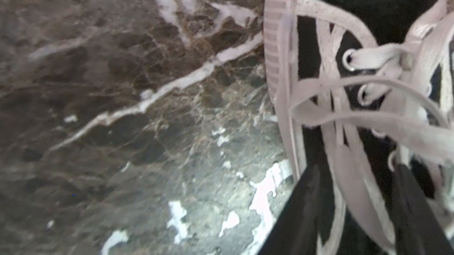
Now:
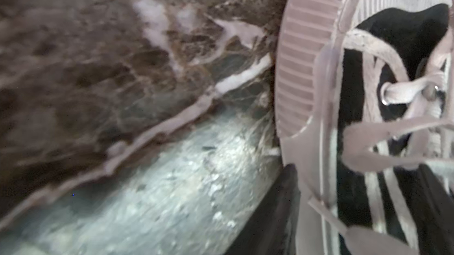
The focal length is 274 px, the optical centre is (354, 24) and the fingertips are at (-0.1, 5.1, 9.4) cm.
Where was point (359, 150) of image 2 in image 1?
[297, 101]
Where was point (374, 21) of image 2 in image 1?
out of view
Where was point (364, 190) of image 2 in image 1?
[323, 146]
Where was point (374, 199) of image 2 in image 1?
[338, 159]
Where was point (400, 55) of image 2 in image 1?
[366, 23]
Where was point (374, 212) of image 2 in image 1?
[336, 170]
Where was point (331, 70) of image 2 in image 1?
[289, 35]
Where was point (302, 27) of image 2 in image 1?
[271, 2]
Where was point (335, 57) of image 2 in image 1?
[291, 23]
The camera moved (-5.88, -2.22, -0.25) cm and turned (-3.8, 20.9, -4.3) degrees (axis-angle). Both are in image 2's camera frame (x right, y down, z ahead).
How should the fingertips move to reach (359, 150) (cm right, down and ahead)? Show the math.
In image 1: (297, 101)
Lens distortion: small
Corrected for the turn = (297, 101) rotated by (3.8, -20.9, 4.3) degrees = (174, 83)
Disparity in x = 174 - 359 = -185 px
Pixels from centre = 174 - 354 = -180 px
Depth = (focal length * move right - pixels from centre * move ahead) / disparity = (274 * (-5.88) - (-180) * (-0.25)) / (-185) = (-1611.12 - 45) / (-185) = -1656.12 / (-185) = 9.0 cm
Right of the camera ≈ 0.2 cm
Down from the camera ≈ 3.9 cm
From the fingertips = (right, down, depth) - fingertips = (0.2, 3.9, 9.0) - (-0.1, 5.1, 9.4) = (0.3, -1.2, -0.4) cm
Between the fingers? maybe
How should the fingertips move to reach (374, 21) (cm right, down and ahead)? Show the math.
In image 1: out of view, so can't triangulate
Depth by eye ≈ 10.7 cm
Right of the camera = (x - centre x) * depth / focal length = (374 - 354) * 10.7 / 274 = 0.8 cm
Down from the camera = (y - centre y) * depth / focal length = (21 - 24) * 10.7 / 274 = -0.1 cm
From the fingertips = (right, down, depth) - fingertips = (0.8, -0.1, 10.7) - (-0.1, 5.1, 9.4) = (0.9, -5.2, 1.3) cm
Between the fingers? no
